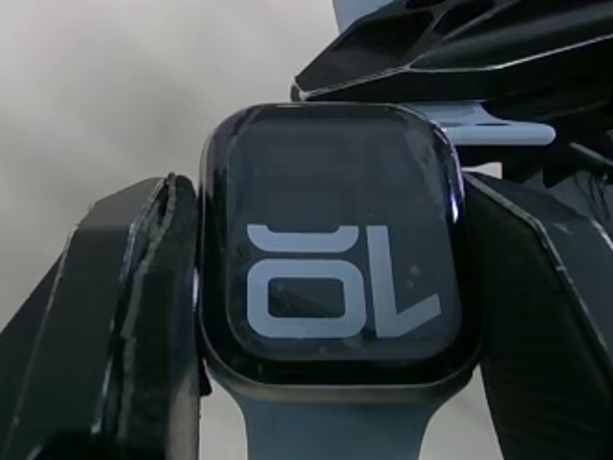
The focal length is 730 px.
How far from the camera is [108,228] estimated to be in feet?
0.252

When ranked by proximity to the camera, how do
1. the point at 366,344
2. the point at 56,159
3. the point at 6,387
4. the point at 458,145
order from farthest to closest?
the point at 56,159
the point at 458,145
the point at 366,344
the point at 6,387

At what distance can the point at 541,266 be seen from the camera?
7.3cm

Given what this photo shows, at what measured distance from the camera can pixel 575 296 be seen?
6.7 cm

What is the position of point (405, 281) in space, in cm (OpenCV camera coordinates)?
(1.1, 0.6, 8.7)

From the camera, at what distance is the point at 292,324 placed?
0.084 m

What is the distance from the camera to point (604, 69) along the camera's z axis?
0.392ft

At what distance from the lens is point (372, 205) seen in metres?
0.093

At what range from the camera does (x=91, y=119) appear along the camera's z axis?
0.195 m

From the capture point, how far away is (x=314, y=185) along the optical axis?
9.4cm

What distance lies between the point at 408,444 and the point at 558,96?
0.061 m

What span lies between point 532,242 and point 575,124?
2.22 inches

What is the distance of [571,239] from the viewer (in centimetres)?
7.4

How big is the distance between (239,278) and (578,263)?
0.037 meters

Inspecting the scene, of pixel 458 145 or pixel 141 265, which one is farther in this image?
pixel 458 145

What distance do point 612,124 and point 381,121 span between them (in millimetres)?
52

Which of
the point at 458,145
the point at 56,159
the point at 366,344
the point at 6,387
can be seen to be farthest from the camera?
the point at 56,159

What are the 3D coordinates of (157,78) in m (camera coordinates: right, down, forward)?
(-0.046, -0.047, 0.219)

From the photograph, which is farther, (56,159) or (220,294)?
(56,159)

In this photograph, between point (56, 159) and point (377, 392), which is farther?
point (56, 159)

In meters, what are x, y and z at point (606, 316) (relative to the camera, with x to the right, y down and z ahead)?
(0.026, 0.007, 0.065)
